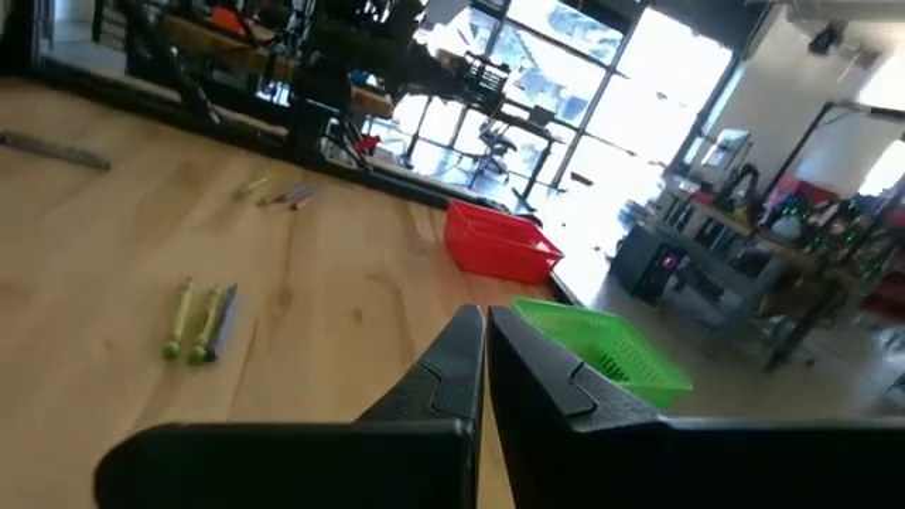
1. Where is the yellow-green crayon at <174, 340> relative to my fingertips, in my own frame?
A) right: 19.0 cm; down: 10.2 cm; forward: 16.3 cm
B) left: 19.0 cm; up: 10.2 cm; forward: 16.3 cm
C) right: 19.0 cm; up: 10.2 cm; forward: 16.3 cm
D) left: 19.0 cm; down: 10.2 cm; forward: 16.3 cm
D) left: 19.0 cm; down: 10.2 cm; forward: 16.3 cm
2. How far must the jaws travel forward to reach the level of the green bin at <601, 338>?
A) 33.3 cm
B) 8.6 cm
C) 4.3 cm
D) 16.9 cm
A) 33.3 cm
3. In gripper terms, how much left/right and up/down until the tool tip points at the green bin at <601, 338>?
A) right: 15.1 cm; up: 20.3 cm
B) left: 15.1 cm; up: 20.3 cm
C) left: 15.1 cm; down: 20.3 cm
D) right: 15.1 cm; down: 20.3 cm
D) right: 15.1 cm; down: 20.3 cm
